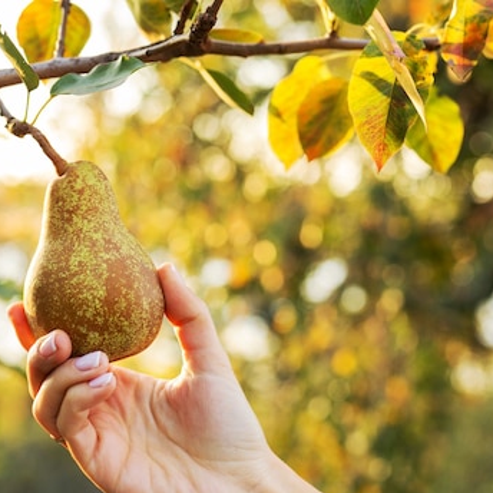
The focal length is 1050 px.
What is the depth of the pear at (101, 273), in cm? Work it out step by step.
Opposite edges: (81, 160), (81, 355)
Physical span ~ 13.9 cm
Span in pixels = 355 - 160 = 195 px
Distance from the camera = focal length * physical span / span in pixels = 1050 * 13.9 / 195 = 74.8 cm
